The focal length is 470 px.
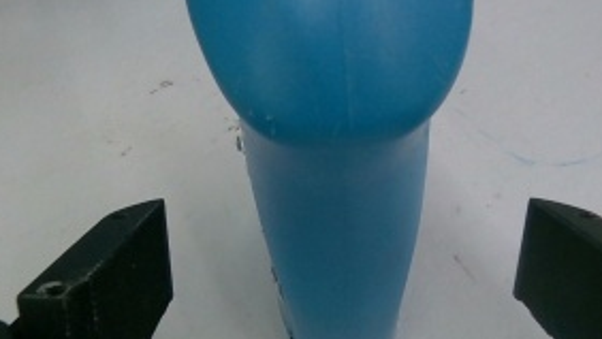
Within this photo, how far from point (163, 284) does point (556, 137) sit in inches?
9.09

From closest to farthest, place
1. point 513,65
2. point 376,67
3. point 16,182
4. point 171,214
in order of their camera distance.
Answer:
point 376,67 → point 171,214 → point 16,182 → point 513,65

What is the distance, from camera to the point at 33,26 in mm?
365

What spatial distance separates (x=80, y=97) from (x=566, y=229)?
0.300 m

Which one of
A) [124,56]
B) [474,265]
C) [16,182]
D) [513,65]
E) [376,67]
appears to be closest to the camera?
[376,67]

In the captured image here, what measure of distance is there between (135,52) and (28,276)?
173 millimetres

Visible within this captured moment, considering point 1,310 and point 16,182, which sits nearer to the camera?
point 1,310

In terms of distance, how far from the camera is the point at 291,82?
2.83 inches

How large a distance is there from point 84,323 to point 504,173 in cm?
22.0

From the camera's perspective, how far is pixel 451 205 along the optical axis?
0.228 metres

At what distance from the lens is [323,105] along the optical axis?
0.072 meters

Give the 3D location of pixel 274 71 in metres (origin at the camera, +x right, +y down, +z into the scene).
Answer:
(-0.004, -0.015, 0.072)

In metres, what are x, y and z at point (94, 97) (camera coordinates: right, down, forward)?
(-0.134, -0.047, 0.305)

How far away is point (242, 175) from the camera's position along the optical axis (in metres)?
0.252

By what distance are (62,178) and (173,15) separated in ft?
0.513

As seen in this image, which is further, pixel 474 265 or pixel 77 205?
pixel 77 205

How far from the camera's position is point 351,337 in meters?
0.150

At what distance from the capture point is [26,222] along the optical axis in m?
0.245

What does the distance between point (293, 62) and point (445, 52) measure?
24mm

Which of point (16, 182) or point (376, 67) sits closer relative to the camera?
point (376, 67)

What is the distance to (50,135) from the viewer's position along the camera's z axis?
28.6 centimetres

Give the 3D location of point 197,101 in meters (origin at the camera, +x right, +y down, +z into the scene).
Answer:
(-0.065, -0.042, 0.293)

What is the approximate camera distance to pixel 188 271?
21.8 cm
